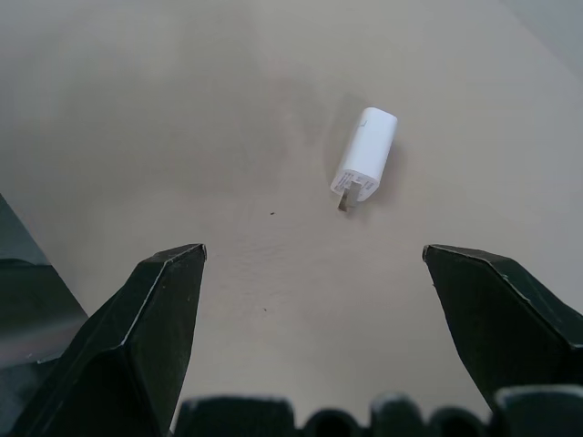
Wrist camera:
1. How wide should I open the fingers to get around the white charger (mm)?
Best guess: 26 millimetres.
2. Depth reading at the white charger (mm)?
I'd say 223 millimetres.
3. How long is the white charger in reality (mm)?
It measures roughly 69 millimetres.
